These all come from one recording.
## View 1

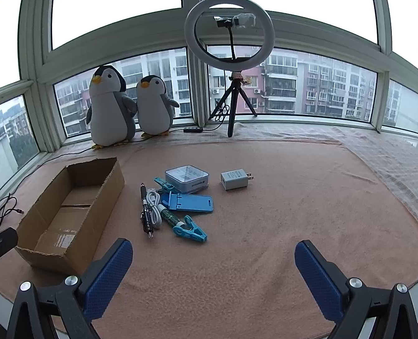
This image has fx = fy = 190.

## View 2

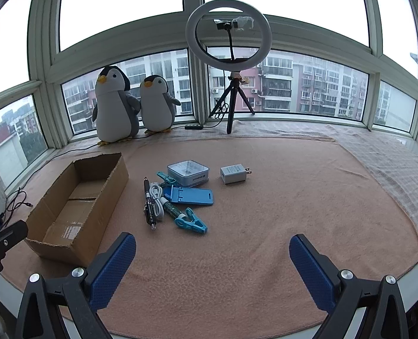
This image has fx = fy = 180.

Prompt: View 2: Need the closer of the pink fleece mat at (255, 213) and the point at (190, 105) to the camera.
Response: the pink fleece mat at (255, 213)

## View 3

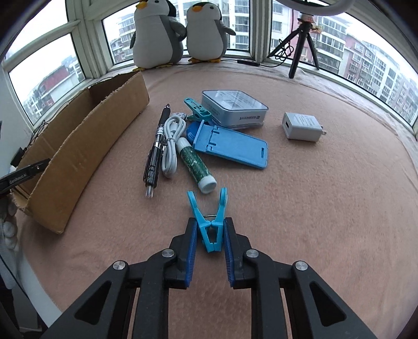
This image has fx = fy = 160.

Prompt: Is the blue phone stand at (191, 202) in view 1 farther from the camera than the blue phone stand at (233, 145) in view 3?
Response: yes

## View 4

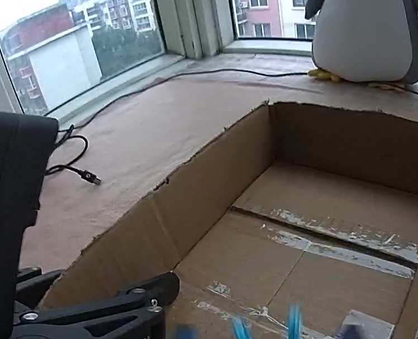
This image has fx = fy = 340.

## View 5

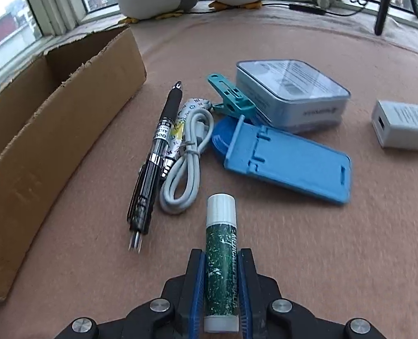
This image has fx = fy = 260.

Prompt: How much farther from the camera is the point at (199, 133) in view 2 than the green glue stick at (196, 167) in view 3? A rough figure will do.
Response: 477 mm

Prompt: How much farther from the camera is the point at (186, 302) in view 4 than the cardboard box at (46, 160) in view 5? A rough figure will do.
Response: 59 mm

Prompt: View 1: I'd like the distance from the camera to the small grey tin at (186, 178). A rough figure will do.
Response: approximately 354 mm

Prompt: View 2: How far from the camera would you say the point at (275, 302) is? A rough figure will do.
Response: approximately 166 mm

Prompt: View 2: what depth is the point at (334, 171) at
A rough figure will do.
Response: approximately 388 mm

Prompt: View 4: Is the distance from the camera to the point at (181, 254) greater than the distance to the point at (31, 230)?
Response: no

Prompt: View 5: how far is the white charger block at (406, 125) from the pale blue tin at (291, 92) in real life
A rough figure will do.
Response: approximately 87 mm

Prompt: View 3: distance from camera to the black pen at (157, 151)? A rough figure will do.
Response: approximately 153 mm

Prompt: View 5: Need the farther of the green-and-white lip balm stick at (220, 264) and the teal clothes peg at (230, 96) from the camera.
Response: the teal clothes peg

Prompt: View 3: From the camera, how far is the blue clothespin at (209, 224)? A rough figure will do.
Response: approximately 113 mm

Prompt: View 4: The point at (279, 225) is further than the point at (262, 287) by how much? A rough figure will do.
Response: approximately 45 mm

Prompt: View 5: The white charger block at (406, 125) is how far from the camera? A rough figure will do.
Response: approximately 138 mm

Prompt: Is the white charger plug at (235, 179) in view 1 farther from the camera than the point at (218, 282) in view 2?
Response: yes

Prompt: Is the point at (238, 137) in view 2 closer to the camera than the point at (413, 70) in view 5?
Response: no

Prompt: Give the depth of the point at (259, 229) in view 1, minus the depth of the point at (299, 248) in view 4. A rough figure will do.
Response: 54 mm

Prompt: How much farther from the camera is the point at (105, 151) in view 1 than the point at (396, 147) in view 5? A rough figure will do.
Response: 444 mm

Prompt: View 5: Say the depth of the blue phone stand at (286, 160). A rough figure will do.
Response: approximately 146 mm

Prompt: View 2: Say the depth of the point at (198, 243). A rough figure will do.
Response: approximately 254 mm

